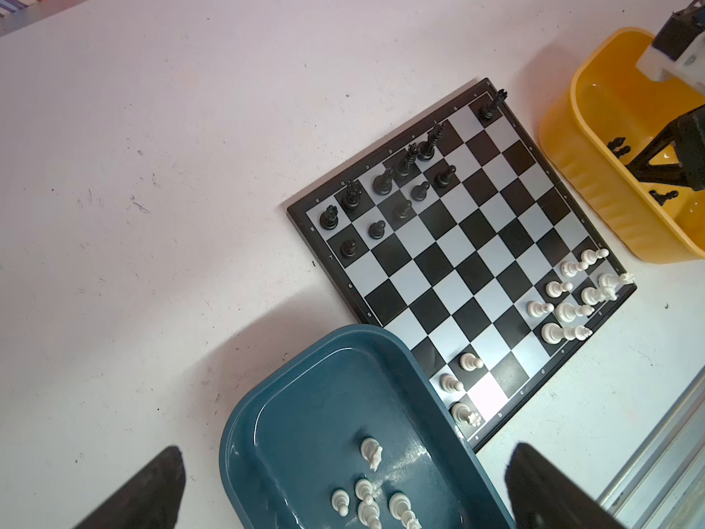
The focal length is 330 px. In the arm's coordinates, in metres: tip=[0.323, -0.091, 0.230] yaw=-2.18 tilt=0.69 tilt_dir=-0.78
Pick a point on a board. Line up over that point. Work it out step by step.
Board: at (445, 281)
Spot straight below the gripper: (305, 392)
Error right in the image ≈ 0.139 m
Error up in the image ≈ 0.100 m
Image right, in the arm's axes = (cos(yaw), sin(yaw)) = (cos(-2.18), sin(-2.18)) = (-0.572, -0.820)
Image up, in the arm's axes = (-sin(yaw), cos(yaw)) = (0.820, -0.572)
Move = error right × image right + error up × image up = 0.139 × (-0.572, -0.820) + 0.100 × (0.820, -0.572) = (0.002, -0.171) m
Goal = tip + move = (0.323, -0.091) + (0.002, -0.171) = (0.325, -0.262) m
Length of the move = √(0.002² + (-0.171)²) = 0.171 m
Lined up already (within 0.02 m)? 0.171 ≥ 0.02, so no
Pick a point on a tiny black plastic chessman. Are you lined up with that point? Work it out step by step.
Tiny black plastic chessman: at (329, 216)
Spot straight below the gripper: (305, 392)
Error right in the image ≈ 0.017 m
Error up in the image ≈ 0.149 m
Image right, in the arm's axes = (cos(yaw), sin(yaw)) = (cos(-2.18), sin(-2.18)) = (-0.572, -0.820)
Image up, in the arm's axes = (-sin(yaw), cos(yaw)) = (0.820, -0.572)
Move = error right × image right + error up × image up = 0.017 × (-0.572, -0.820) + 0.149 × (0.820, -0.572) = (0.112, -0.099) m
Goal = tip + move = (0.323, -0.091) + (0.112, -0.099) = (0.435, -0.190) m
Length of the move = √(0.112² + (-0.099)²) = 0.149 m
Lined up (within 0.02 m)? 0.149 ≥ 0.02, so no
